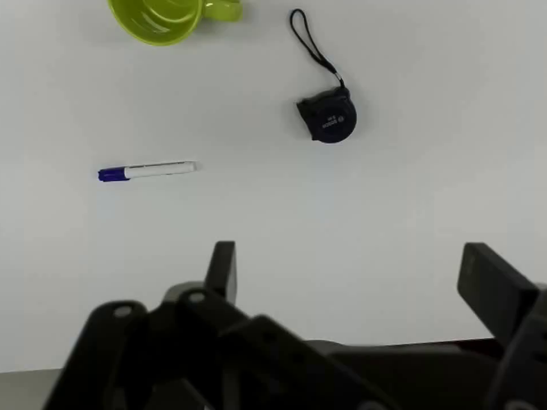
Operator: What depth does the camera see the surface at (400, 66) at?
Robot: Looks like 50.4 cm.
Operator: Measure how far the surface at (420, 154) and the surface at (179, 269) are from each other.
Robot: The distance is about 40.9 cm.
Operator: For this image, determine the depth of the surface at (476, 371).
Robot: About 9.0 cm from the camera.
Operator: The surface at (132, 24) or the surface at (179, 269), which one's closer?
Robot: Should be the surface at (132, 24).
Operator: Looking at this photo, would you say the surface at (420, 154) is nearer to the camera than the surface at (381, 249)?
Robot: yes
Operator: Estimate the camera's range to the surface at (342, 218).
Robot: I'd say 62.9 cm.
